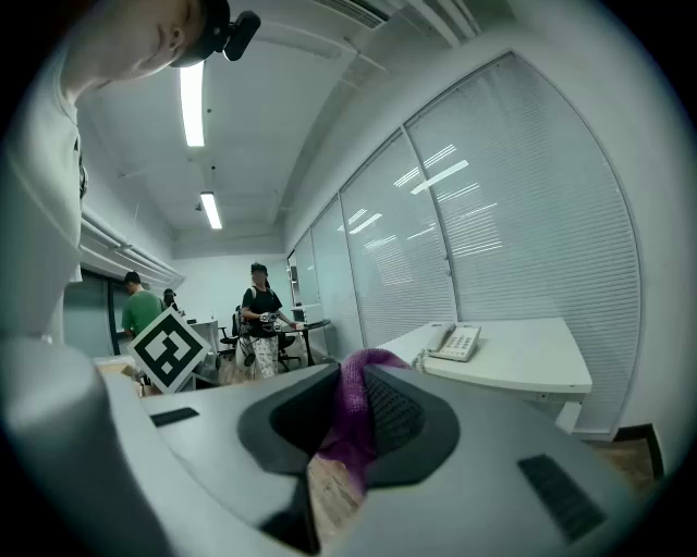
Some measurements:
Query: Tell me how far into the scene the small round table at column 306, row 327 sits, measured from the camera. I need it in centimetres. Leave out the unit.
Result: 210.5
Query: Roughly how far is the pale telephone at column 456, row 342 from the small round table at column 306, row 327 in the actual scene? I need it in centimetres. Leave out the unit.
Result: 188.7
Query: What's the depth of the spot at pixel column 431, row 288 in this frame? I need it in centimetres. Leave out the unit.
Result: 110.9
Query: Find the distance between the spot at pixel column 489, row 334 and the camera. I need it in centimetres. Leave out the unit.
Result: 60.6
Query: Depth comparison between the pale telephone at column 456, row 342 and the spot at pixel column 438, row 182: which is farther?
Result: spot at pixel column 438, row 182
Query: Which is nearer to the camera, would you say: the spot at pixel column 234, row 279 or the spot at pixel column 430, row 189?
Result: spot at pixel column 430, row 189
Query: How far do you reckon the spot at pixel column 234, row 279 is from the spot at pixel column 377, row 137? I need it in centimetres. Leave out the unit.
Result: 445.1
